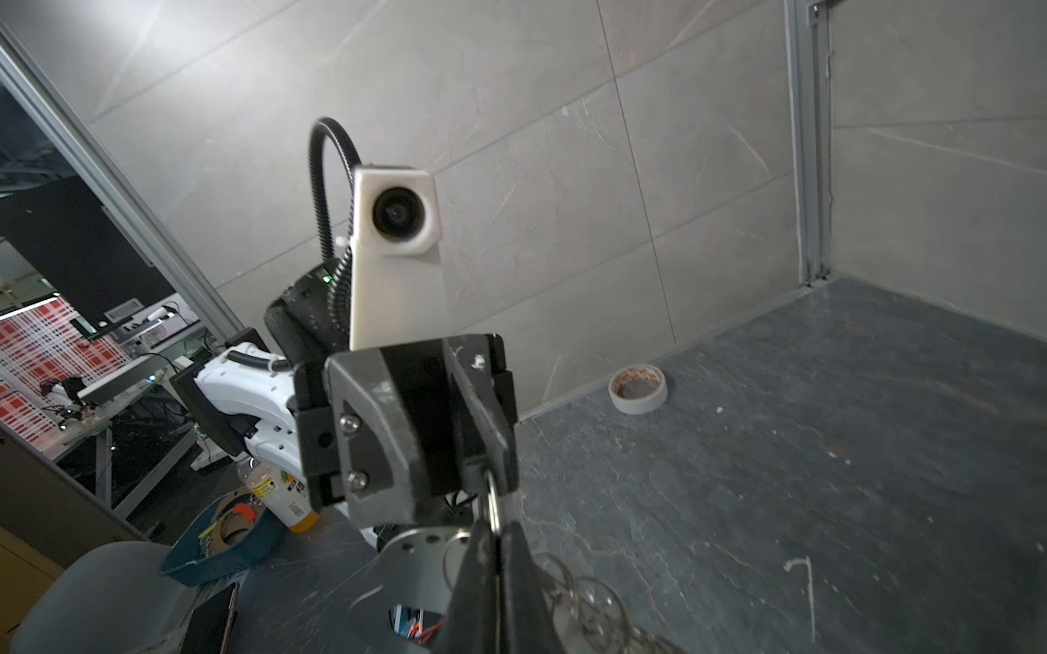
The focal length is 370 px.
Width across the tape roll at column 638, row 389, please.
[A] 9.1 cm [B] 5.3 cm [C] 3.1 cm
A
